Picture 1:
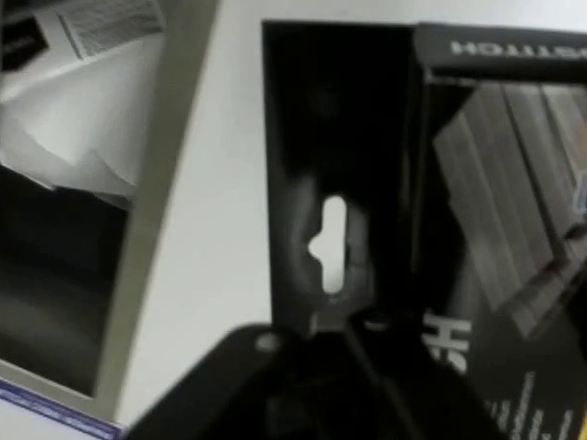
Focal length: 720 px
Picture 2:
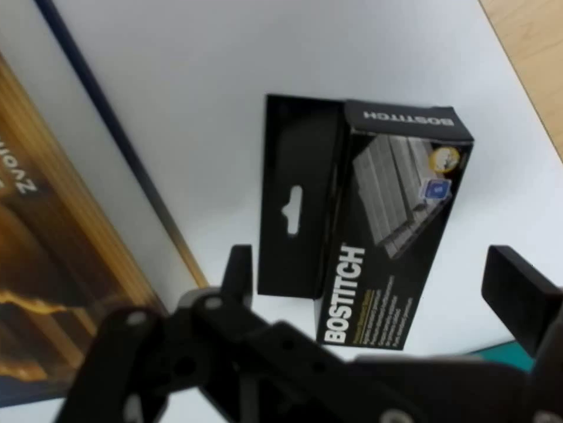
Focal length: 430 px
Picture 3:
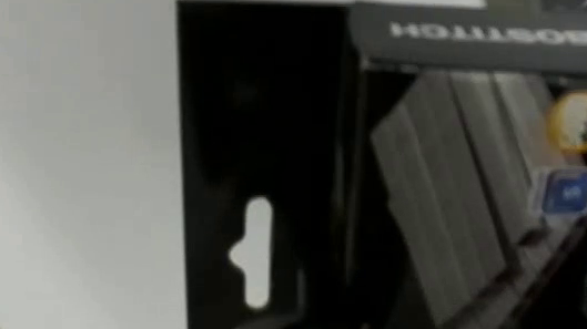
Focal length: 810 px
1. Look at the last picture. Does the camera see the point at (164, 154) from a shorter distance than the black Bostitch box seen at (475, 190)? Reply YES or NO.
NO.
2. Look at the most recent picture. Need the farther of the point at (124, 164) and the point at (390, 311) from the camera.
The point at (124, 164).
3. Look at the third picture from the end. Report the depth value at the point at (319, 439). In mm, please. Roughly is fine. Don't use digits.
One hundred twenty-one millimetres.
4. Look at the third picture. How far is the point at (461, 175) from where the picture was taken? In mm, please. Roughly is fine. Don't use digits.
One hundred twenty-seven millimetres.
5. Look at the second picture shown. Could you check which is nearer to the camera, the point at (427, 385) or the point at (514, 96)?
The point at (427, 385).
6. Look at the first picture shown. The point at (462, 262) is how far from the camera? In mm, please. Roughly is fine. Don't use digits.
One hundred thirty-one millimetres.
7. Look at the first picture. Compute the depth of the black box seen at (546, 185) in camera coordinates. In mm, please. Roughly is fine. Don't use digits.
One hundred twenty-one millimetres.
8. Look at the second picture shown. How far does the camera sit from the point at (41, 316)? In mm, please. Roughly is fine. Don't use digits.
One hundred eighty-three millimetres.
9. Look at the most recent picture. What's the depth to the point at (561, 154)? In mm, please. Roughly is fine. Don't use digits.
One hundred twenty-five millimetres.
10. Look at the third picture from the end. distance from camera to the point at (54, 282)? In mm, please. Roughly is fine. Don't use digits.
Four hundred eighty-one millimetres.
